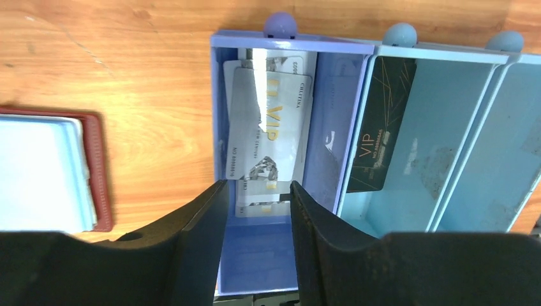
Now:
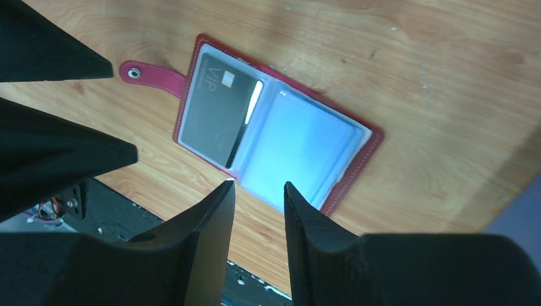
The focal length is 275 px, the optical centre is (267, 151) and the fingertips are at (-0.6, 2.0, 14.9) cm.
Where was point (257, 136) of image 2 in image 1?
out of view
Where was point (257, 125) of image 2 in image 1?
out of view
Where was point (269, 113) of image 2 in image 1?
out of view
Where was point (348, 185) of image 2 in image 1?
[101, 175]
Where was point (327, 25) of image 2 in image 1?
out of view
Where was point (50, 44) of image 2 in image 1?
out of view
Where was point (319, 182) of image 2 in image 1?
[74, 187]
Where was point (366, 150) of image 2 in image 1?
[90, 137]
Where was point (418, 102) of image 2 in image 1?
[104, 77]
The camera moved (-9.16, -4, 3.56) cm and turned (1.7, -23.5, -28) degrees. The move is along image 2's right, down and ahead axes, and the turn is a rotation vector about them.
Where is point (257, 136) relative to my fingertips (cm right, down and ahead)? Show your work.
Match in image 1: out of view, so can't triangulate
Depth by eye ≈ 21.6 cm
Right of the camera = (x - centre x) × depth / focal length = (257 - 267) × 21.6 / 275 = -0.8 cm
Down from the camera = (y - centre y) × depth / focal length = (136 - 151) × 21.6 / 275 = -1.2 cm
Offset = (right, down, depth) - fingertips = (-0.8, -1.2, 21.6) - (-0.6, 2.0, 14.9) = (-0.2, -3.2, 6.7) cm
Between the fingers? no
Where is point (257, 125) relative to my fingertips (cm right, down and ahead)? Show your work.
Match in image 1: out of view, so can't triangulate
Depth by eye ≈ 21.5 cm
Right of the camera = (x - centre x) × depth / focal length = (257 - 267) × 21.5 / 275 = -0.8 cm
Down from the camera = (y - centre y) × depth / focal length = (125 - 151) × 21.5 / 275 = -2.0 cm
Offset = (right, down, depth) - fingertips = (-0.8, -2.0, 21.5) - (-0.6, 2.0, 14.9) = (-0.2, -4.0, 6.6) cm
Between the fingers? no
